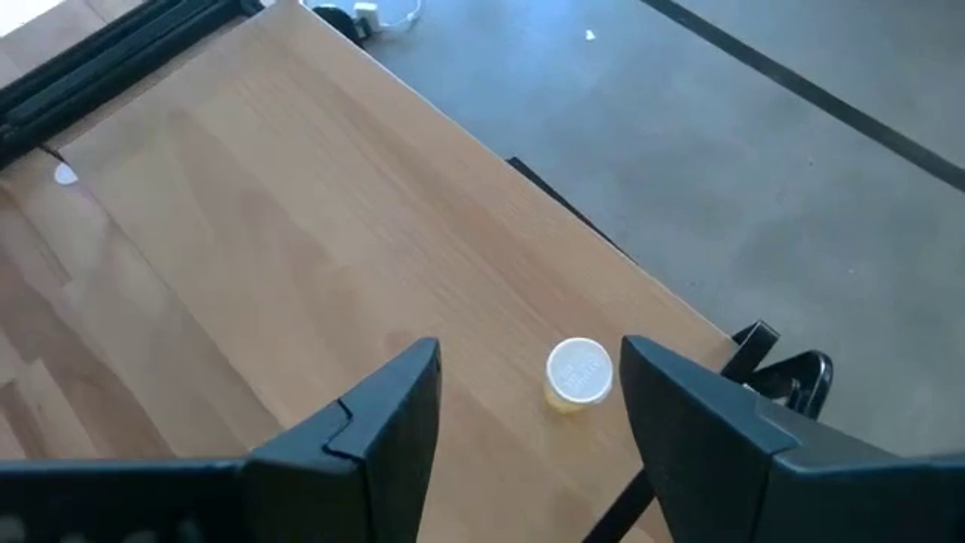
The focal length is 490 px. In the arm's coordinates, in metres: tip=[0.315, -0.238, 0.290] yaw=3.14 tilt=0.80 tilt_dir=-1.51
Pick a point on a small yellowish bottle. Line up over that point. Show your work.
Small yellowish bottle: pixel (581, 374)
Where the gripper would land: (531, 436)
Error right in the picture ~ 0.020 m
Error up in the picture ~ 0.016 m
Picture right, in the arm's axes = (cos(yaw), sin(yaw)) = (cos(3.14), sin(3.14)) = (-1.000, 0.002)
Picture up, in the arm's axes = (-sin(yaw), cos(yaw)) = (-0.002, -1.000)
Move = error right * picture right + error up * picture up = 0.020 * (-1.000, 0.002) + 0.016 * (-0.002, -1.000) = (-0.020, -0.016) m
New position = tip + move = (0.315, -0.238) + (-0.020, -0.016) = (0.295, -0.254) m
Length of the move = sqrt((-0.020)**2 + (-0.016)**2) = 0.026 m
Lined up to begin with (within 0.02 m)? 0.026 >= 0.02, so no
